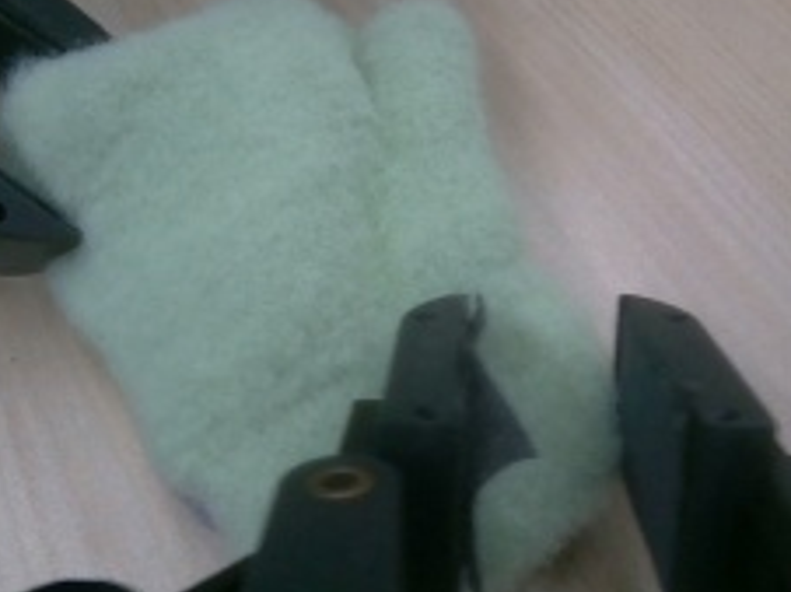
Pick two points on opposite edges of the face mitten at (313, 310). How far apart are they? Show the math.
Real span ≈ 5.4 cm
Endpoints: (125, 389), (516, 226)
Span in the image = √((516 − 125)² + (389 − 226)²) = 424 px
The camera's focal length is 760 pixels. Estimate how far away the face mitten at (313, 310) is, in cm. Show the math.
Depth = focal length × real span / span in the image = 760 × 5.4 / 424 = 9.7 cm
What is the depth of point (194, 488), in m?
0.093
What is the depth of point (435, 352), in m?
0.079
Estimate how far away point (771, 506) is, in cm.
6.6
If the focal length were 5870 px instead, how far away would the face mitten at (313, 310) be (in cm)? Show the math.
Depth = focal length × real span / span in the image = 5870 × 5.4 / 424 = 74.8 cm
